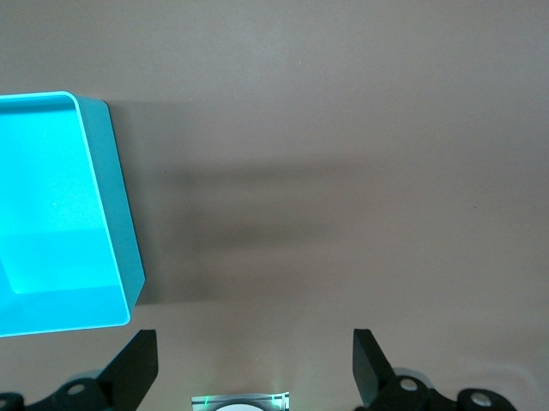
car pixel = Car not visible.
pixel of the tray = <107, 197>
